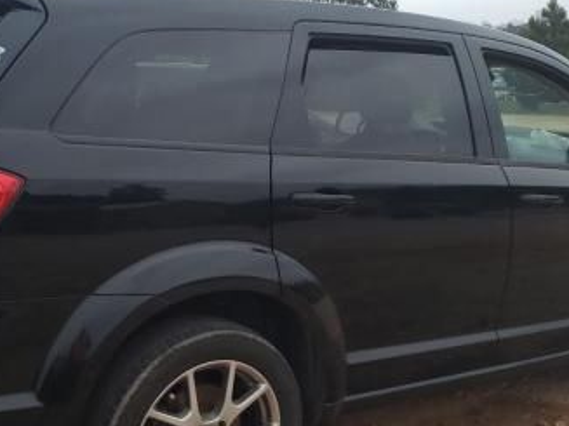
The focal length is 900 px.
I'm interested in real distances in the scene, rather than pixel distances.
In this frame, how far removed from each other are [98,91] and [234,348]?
0.89 meters

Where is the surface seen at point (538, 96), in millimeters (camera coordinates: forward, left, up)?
(3969, -1103, 504)

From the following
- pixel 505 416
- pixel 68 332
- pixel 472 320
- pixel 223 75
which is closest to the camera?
pixel 68 332

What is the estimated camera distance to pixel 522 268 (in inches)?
144

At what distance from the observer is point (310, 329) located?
305cm

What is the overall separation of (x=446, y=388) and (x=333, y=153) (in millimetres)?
1088

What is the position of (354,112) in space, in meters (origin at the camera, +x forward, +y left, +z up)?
(3.29, -0.25, 0.36)

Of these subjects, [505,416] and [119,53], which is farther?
[505,416]

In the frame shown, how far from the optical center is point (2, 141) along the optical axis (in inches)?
97.6

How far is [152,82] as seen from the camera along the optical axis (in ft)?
9.26

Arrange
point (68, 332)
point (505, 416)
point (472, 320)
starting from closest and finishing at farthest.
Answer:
point (68, 332) < point (472, 320) < point (505, 416)

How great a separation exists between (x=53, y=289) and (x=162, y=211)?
0.40m

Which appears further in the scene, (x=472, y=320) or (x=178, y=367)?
(x=472, y=320)

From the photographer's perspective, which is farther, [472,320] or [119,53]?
[472,320]

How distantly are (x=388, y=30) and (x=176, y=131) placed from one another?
108 centimetres

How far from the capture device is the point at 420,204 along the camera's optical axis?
3291 millimetres

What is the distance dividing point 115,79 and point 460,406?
97.8 inches

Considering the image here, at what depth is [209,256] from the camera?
9.03 feet

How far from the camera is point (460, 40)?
145 inches

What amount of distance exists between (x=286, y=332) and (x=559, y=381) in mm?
2207

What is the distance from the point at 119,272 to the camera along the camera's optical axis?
2.60 meters

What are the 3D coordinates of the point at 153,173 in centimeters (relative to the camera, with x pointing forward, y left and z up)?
(268, 39, 12)

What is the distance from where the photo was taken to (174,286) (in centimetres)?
267
